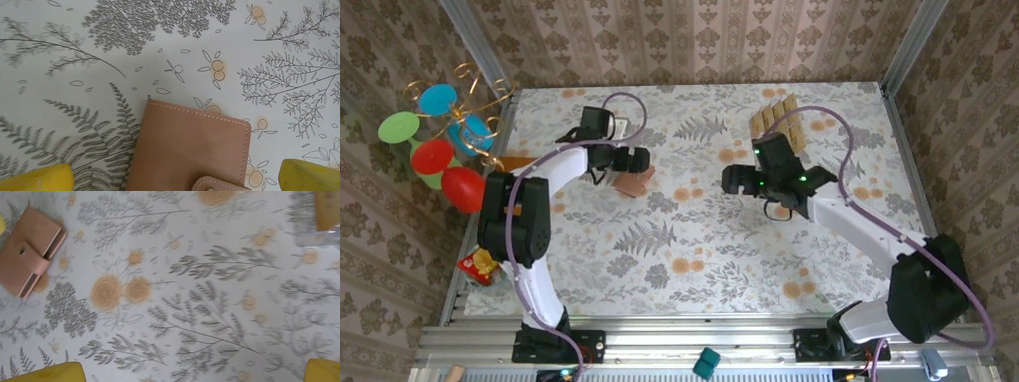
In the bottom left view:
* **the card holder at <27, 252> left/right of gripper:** Left.
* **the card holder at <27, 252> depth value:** 0.289 m.
